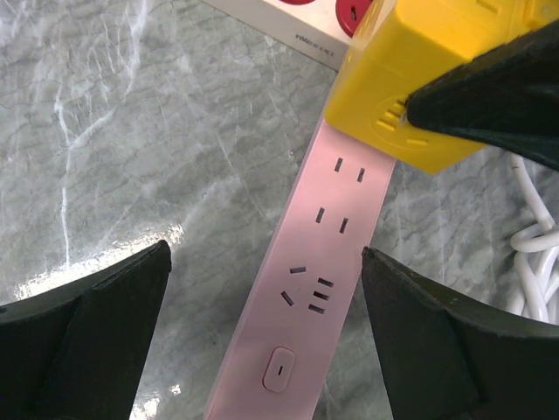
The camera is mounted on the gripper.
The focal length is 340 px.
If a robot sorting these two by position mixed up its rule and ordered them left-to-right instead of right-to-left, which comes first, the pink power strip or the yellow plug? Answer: the pink power strip
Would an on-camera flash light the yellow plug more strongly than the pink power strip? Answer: yes
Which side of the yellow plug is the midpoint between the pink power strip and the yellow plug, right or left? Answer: left
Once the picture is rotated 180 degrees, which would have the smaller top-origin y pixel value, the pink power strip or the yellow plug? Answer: the pink power strip
